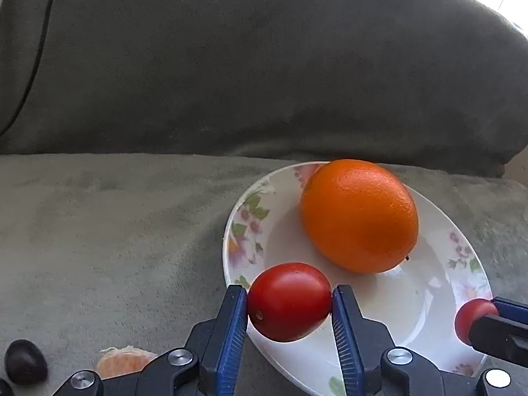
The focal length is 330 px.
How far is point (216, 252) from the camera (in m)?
0.19
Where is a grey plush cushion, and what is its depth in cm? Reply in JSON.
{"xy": [208, 27], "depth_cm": 20.3}
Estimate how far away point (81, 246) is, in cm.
16.9
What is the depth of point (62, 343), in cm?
12.9
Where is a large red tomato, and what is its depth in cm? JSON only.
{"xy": [291, 297], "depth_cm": 11.1}
